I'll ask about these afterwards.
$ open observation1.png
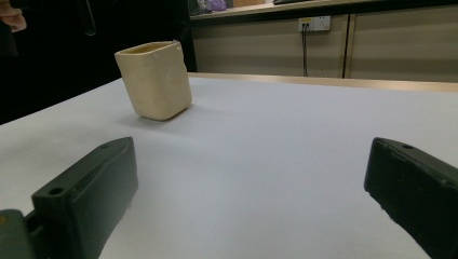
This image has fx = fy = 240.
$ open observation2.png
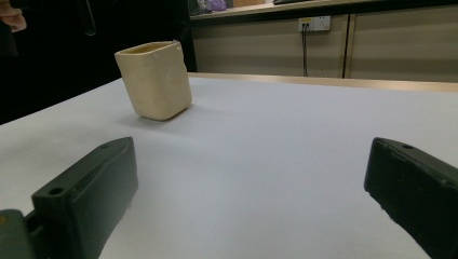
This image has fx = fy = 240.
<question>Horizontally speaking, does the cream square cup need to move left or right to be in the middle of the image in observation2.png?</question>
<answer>right</answer>
